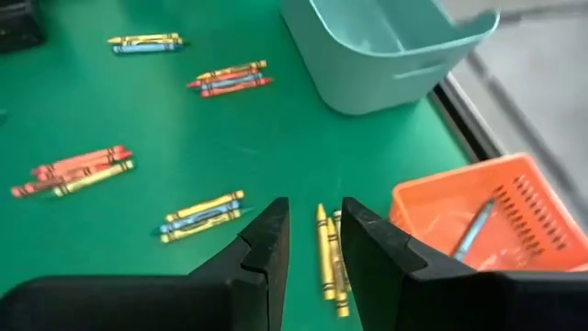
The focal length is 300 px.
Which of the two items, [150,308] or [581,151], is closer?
[150,308]

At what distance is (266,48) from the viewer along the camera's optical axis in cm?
42.2

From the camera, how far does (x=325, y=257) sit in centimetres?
29.1

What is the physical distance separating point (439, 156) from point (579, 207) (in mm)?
1452

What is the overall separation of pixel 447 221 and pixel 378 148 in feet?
0.357

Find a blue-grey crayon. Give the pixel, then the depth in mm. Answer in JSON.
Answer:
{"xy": [476, 229], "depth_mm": 310}

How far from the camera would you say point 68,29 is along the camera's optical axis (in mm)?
413

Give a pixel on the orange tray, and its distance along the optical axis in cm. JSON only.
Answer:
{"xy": [441, 199], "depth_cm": 32.5}

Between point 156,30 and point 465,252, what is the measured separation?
47.7 cm

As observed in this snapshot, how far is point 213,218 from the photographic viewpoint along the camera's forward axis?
30.1 centimetres

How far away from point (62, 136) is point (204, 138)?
15.9cm

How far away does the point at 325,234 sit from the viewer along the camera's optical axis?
30.1cm

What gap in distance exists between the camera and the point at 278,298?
0.075 metres

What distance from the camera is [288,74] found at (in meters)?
0.401

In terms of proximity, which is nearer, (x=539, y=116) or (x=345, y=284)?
(x=345, y=284)

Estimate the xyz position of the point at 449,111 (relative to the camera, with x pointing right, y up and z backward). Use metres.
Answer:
(0.207, 0.068, -0.389)

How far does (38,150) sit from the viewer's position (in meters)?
0.328

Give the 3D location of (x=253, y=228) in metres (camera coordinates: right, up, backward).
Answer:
(-0.010, -0.017, -0.081)

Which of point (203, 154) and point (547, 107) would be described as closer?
point (203, 154)
